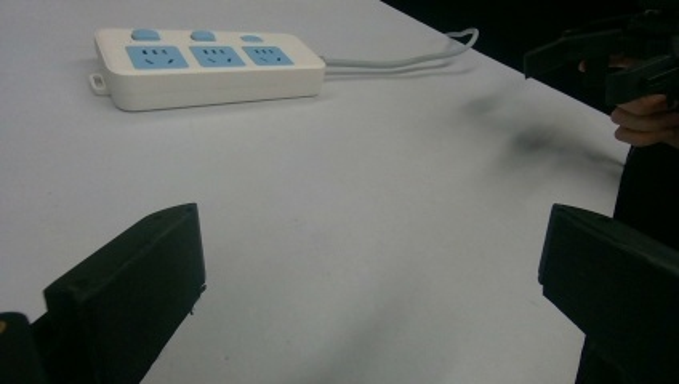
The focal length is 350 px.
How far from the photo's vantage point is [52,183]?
0.593 ft

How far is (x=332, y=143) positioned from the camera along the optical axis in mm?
273

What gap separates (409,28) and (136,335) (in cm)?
58.1

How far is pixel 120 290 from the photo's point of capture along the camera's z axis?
5.9 centimetres

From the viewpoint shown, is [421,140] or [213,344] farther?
[421,140]

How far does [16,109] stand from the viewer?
21.1 centimetres

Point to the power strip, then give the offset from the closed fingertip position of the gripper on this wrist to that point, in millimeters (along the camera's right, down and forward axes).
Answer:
(210, 68), offset (-102, -97, 134)

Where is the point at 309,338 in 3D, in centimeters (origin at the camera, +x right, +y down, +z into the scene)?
(-1.4, 6.7, 15.9)

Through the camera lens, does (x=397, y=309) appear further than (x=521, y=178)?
No

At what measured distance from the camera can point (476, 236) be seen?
0.241m

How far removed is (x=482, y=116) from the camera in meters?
0.385

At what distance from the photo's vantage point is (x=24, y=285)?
0.143 meters

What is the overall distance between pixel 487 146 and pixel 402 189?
0.135m

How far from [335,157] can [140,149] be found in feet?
0.425

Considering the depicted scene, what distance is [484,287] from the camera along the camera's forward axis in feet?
0.686

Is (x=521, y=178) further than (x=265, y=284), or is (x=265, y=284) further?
(x=521, y=178)

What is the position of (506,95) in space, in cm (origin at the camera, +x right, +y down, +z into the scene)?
(21.8, -12.7, 45.2)

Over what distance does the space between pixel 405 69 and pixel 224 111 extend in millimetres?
247
